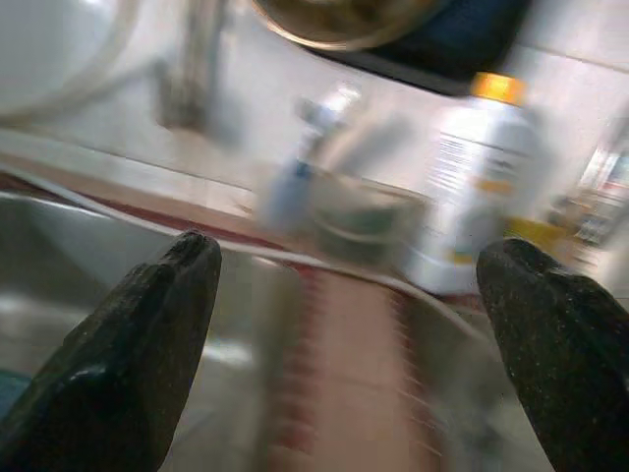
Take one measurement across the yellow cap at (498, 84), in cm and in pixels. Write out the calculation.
True size: about 2.4 cm
Opposite edges: (496, 99), (501, 75)
Size in the image = sqrt((501 - 496)^2 + (99 - 75)^2) = 25 px
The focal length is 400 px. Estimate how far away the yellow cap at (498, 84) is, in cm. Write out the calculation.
Distance = focal length * true size / size in the image = 400 * 2.4 / 25 = 38.4 cm
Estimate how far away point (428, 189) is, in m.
0.419
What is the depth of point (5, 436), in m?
0.047
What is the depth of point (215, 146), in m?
0.488
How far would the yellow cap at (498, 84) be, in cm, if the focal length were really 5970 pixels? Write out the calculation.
Distance = focal length * true size / size in the image = 5970 * 2.4 / 25 = 573.1 cm
